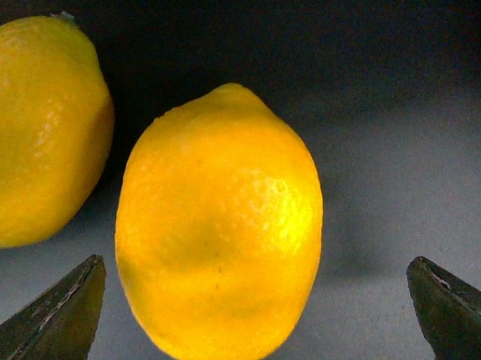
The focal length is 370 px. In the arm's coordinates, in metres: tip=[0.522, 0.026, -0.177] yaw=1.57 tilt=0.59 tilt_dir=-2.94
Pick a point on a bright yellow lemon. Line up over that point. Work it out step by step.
Bright yellow lemon: at (219, 229)
Going straight down, the gripper lands at: (252, 270)
Offset right in the picture ≈ -0.008 m
Offset up in the picture ≈ 0.011 m
Picture right, in the arm's axes = (cos(yaw), sin(yaw)) = (cos(1.57), sin(1.57)) = (0.001, 1.000)
Picture up, in the arm's axes = (-sin(yaw), cos(yaw)) = (-1.000, 0.001)
Move = offset right × picture right + offset up × picture up = -0.008 × (0.001, 1.000) + 0.011 × (-1.000, 0.001) = (-0.011, -0.008) m
New position = tip + move = (0.522, 0.026) + (-0.011, -0.008) = (0.511, 0.018) m
Distance to move = √((-0.011)² + (-0.008)²) = 0.014 m
Lined up before moving (within 0.02 m)? 0.014 < 0.02, so yes
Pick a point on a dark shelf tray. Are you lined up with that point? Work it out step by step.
Dark shelf tray: at (411, 145)
Going straight down, the gripper lands at: (252, 270)
Offset right in the picture ≈ 0.058 m
Offset up in the picture ≈ 0.041 m
Picture right, in the arm's axes = (cos(yaw), sin(yaw)) = (cos(1.57), sin(1.57)) = (0.001, 1.000)
Picture up, in the arm's axes = (-sin(yaw), cos(yaw)) = (-1.000, 0.001)
Move = offset right × picture right + offset up × picture up = 0.058 × (0.001, 1.000) + 0.041 × (-1.000, 0.001) = (-0.041, 0.058) m
New position = tip + move = (0.522, 0.026) + (-0.041, 0.058) = (0.481, 0.084) m
Distance to move = √((-0.041)² + 0.058²) = 0.071 m
Lined up (within 0.02 m)? 0.071 ≥ 0.02, so no
